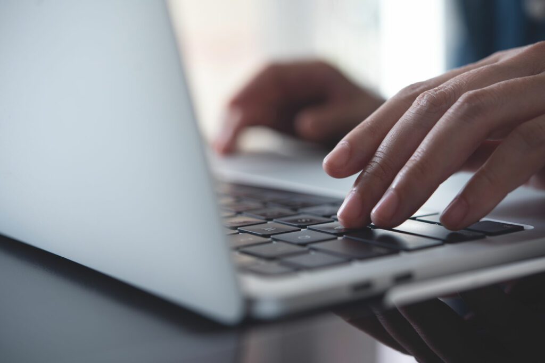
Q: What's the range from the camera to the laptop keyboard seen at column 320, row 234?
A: 16.0 inches
